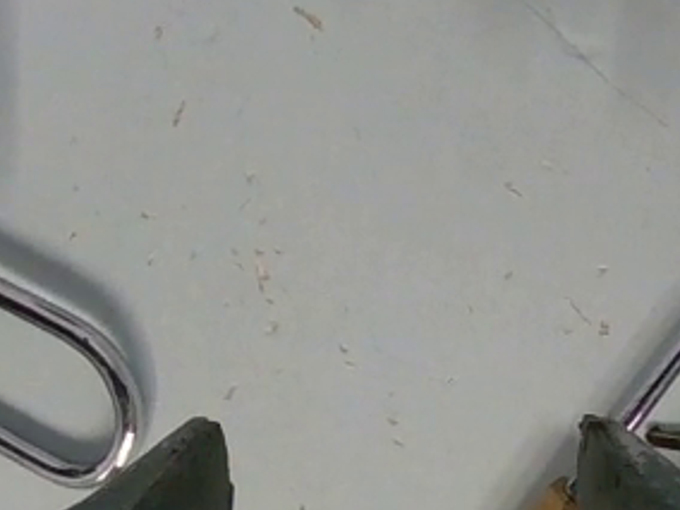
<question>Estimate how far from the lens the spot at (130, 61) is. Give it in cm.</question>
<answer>23.0 centimeters</answer>
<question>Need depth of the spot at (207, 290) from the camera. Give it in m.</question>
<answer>0.232 meters</answer>
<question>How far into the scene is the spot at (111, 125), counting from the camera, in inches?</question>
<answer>9.3 inches</answer>
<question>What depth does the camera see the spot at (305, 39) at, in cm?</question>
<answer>21.1 centimeters</answer>
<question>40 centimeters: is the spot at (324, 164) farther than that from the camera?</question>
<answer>No</answer>
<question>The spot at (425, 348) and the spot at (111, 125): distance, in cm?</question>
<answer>8.7 centimeters</answer>
